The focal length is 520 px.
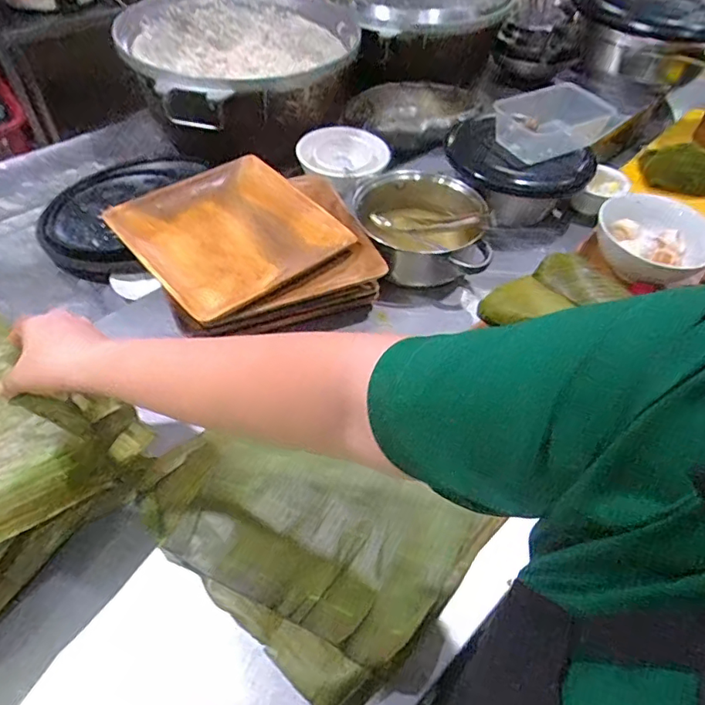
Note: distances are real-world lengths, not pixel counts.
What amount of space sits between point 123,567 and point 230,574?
0.123 m

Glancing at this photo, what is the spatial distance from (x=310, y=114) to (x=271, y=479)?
0.767 meters

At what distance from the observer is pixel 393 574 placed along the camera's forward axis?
19.65 inches

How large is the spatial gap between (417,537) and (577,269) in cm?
36.5

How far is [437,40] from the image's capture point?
120.1 cm

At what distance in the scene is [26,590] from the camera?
0.497 meters

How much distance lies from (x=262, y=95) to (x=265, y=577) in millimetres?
857

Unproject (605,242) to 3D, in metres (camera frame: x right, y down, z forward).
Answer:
(0.352, -0.153, 0.718)

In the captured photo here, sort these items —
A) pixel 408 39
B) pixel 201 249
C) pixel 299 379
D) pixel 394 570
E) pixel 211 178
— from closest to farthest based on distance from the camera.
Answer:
pixel 299 379, pixel 394 570, pixel 201 249, pixel 211 178, pixel 408 39

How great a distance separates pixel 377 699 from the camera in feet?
1.473

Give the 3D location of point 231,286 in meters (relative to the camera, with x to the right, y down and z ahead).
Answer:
(-0.158, -0.087, 0.678)

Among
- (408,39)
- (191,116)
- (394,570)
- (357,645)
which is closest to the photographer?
(357,645)

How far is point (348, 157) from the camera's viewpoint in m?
1.118

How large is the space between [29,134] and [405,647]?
269.9 cm

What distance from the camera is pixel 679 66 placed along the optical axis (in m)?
1.000

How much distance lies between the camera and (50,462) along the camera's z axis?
1.501ft

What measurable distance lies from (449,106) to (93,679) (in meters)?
1.192

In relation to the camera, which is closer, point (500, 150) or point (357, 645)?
point (357, 645)

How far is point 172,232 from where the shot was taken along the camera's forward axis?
0.740 m

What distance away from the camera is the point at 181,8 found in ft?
4.330

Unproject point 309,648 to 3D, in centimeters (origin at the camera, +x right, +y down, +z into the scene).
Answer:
(-3.8, 25.8, 45.1)

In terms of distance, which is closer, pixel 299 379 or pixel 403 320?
pixel 299 379

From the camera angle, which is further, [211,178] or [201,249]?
[211,178]
